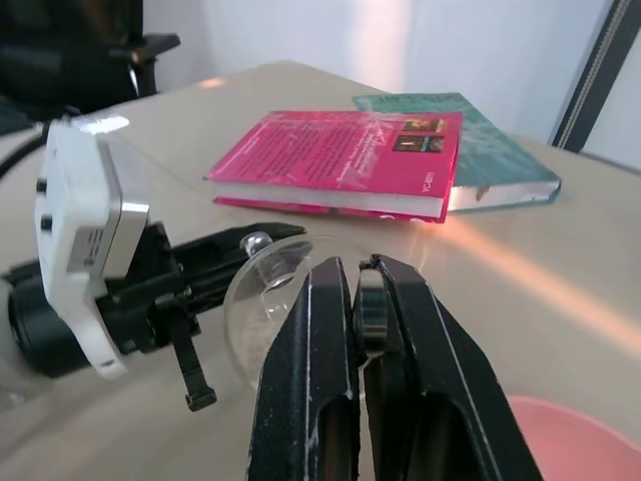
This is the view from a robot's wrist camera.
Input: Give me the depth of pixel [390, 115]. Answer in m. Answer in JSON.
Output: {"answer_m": 0.441}
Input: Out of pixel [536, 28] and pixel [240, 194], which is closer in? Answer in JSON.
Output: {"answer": "pixel [240, 194]"}
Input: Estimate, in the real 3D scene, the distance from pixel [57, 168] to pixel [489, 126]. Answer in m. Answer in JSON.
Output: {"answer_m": 0.492}
